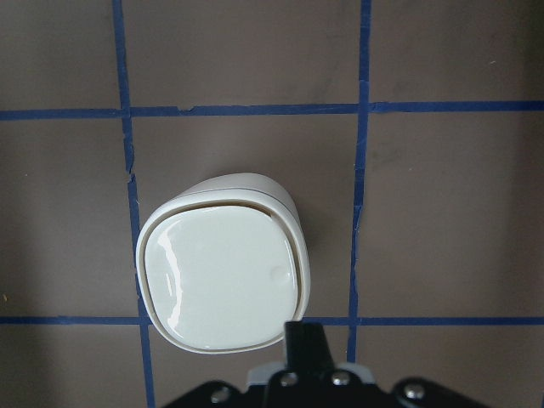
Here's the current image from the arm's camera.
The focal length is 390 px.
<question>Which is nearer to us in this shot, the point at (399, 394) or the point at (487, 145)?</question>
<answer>point at (399, 394)</answer>
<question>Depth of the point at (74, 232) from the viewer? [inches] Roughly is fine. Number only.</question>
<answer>17</answer>
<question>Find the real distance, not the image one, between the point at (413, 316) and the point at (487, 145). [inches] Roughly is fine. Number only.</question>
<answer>8</answer>
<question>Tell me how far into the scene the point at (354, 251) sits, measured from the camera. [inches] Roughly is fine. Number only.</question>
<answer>17</answer>
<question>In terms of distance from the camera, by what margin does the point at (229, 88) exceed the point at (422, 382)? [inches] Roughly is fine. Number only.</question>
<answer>11</answer>
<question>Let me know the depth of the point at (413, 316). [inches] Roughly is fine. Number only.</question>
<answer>18</answer>
